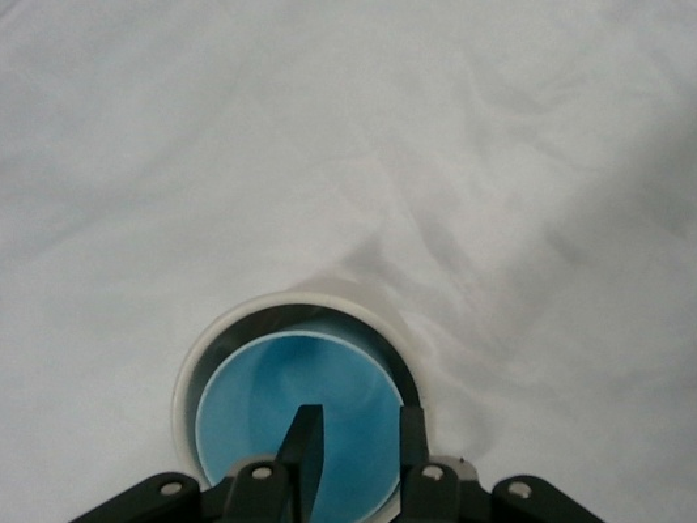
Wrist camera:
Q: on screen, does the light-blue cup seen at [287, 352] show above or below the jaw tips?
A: above
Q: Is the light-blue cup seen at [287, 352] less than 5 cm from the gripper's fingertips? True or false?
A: false
